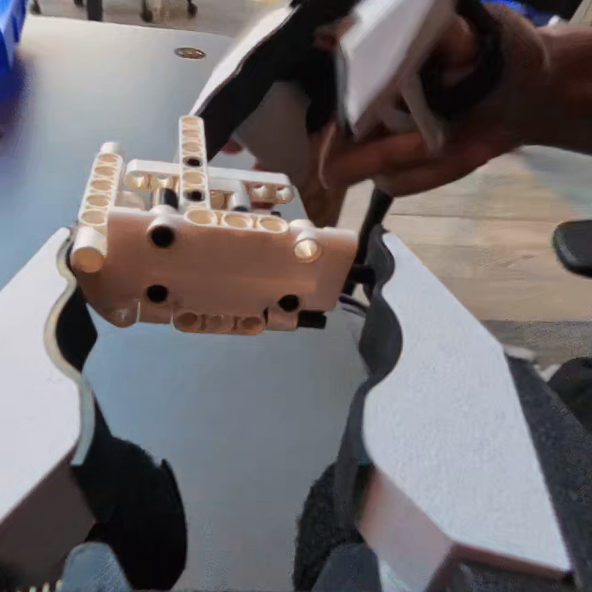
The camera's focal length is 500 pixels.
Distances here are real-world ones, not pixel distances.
Kindly provide the distance between the spot at (424, 475) and the spot at (448, 479).

3 millimetres.

Along the viewing direction, how far away is the spot at (448, 479)?

73 millimetres.

How far are the spot at (110, 112) and the spot at (480, 111) from each other?

283 millimetres.

Along the viewing direction, how far away is the spot at (110, 112)?

389 millimetres.

does the spot at (480, 111) exceed 300 millimetres in distance from the camera

Nope.

The spot at (67, 455) is how far from the camera?

68 millimetres.

distance from camera to the spot at (519, 77)?

255 millimetres.

What is the depth value of the spot at (424, 475)?

73 millimetres.

